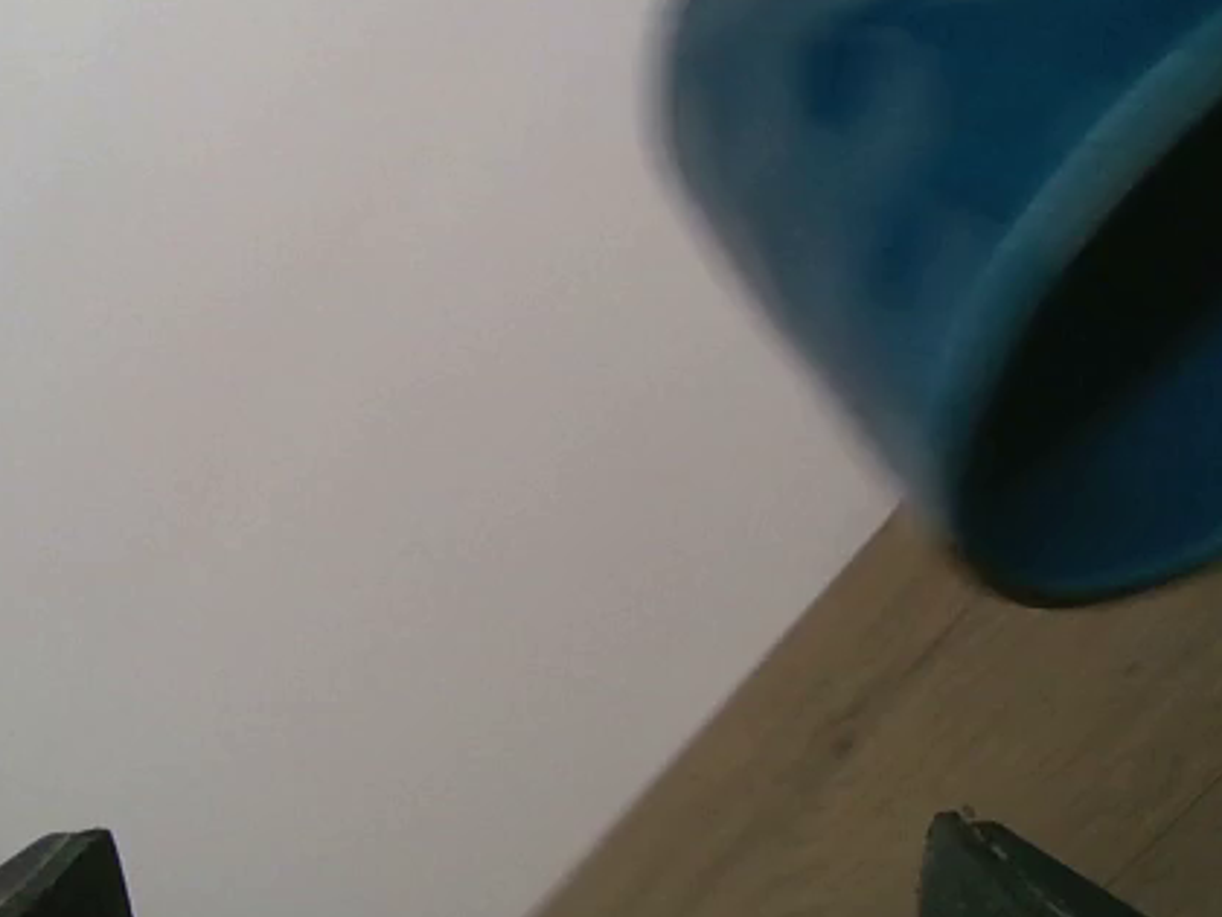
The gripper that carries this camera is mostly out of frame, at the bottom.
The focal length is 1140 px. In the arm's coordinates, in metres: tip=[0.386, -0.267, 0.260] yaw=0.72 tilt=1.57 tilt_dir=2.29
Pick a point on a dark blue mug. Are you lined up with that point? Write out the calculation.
Dark blue mug: pixel (1048, 82)
Going straight down, the gripper lands: below the image
Offset right in the image: about 0.075 m
Offset up in the image: about 0.028 m
Image right, in the arm's axes = (cos(yaw), sin(yaw)) = (cos(0.72), sin(0.72)) = (0.752, 0.659)
Image up, in the arm's axes = (-sin(yaw), cos(yaw)) = (-0.659, 0.752)
Move = offset right * image right + offset up * image up = 0.075 * (0.752, 0.659) + 0.028 * (-0.659, 0.752) = (0.038, 0.070) m
Goal = tip + move = (0.386, -0.267) + (0.038, 0.070) = (0.424, -0.197) m
Distance to move = sqrt(0.038^2 + 0.070^2) = 0.080 m
Lined up (within 0.02 m)? 0.080 >= 0.02, so no
